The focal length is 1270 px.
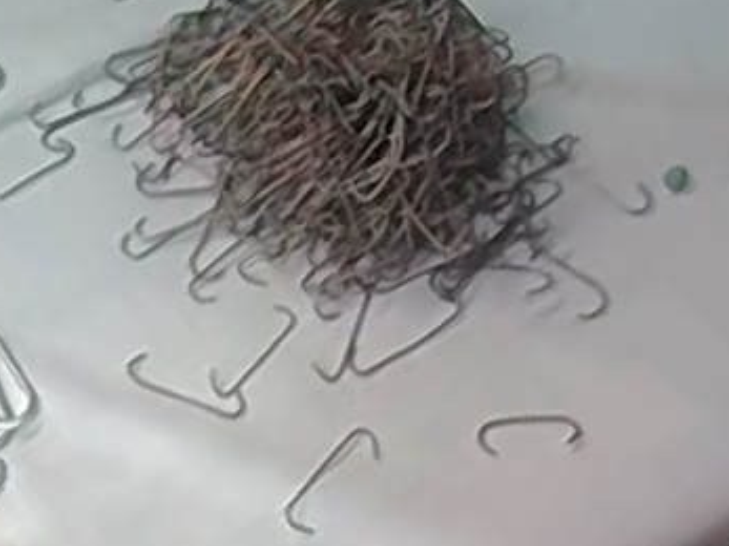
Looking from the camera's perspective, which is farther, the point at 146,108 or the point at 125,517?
the point at 146,108

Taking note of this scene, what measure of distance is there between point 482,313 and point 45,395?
0.15 metres

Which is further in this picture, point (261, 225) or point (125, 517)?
point (261, 225)

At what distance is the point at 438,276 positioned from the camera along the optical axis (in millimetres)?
448

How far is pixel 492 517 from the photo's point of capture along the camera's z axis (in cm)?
42.0

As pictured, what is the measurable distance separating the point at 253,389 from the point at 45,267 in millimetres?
88

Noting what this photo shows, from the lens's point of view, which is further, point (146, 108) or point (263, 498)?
point (146, 108)

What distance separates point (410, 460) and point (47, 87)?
0.20 m

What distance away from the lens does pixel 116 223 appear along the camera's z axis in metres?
0.46

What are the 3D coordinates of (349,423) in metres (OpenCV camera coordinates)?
(-0.005, 0.051, 0.429)

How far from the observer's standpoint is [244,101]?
18.15 inches

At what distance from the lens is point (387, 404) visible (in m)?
0.43

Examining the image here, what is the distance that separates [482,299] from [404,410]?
5.1 centimetres

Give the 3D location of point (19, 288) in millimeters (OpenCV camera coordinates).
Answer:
(-123, 6, 442)

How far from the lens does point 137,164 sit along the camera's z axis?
1.527 feet

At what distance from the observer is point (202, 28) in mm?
481

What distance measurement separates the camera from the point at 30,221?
454 mm

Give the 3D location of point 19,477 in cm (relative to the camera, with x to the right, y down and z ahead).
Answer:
(-11.5, 6.9, 41.6)

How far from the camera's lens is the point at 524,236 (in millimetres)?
465

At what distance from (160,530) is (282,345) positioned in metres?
0.08

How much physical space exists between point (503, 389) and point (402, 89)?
0.353 feet
